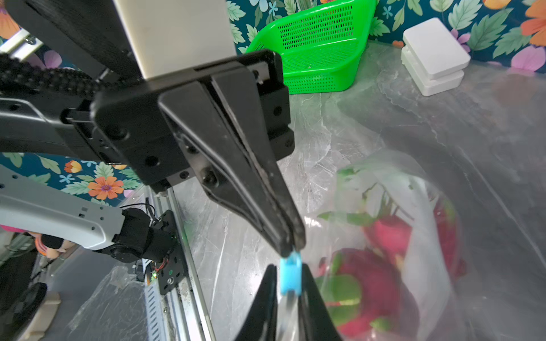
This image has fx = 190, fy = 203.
From where this photo was taken, how far away is the white box? If it isn't there, say not visible. -> It's 36.7 cm away.
Depth of the point at (x=382, y=128) from the viewer? -> 40.8 cm from the camera.
